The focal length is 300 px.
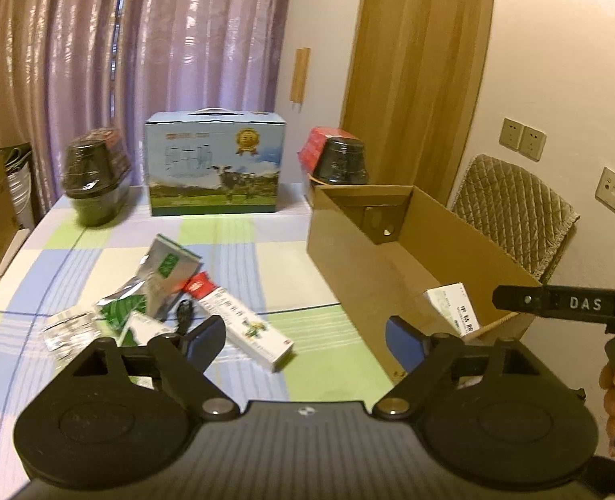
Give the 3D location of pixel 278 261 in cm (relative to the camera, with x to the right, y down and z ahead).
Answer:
(-4.9, 1.9, 51.2)

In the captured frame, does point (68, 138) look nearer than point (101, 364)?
No

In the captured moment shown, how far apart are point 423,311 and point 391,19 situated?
76.9 centimetres

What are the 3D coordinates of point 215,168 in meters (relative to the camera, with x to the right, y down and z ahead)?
(-0.181, -0.159, 0.556)

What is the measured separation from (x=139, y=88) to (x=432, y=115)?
127.6 centimetres

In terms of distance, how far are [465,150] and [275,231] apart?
790mm

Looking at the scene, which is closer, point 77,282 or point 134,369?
point 134,369

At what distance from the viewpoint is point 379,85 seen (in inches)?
28.31

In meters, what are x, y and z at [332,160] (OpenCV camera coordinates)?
(0.052, -0.182, 0.589)

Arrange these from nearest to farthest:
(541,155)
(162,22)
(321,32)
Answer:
(541,155) < (321,32) < (162,22)

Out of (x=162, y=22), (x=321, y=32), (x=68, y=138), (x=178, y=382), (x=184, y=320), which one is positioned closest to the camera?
(x=178, y=382)

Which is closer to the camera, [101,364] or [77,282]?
[101,364]

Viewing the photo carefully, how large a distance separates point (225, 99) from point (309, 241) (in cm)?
112.6

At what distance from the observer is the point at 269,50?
1.222 metres

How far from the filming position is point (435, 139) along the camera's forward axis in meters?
0.875

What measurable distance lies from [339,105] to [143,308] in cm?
69.4

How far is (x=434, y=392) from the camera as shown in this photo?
0.066 metres

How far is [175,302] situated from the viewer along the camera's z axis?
394mm

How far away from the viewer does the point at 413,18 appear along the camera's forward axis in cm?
61.7

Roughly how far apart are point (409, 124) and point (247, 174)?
0.540m

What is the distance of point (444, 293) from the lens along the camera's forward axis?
0.378 meters

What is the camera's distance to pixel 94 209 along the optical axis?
0.477 m

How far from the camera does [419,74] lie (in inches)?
28.60
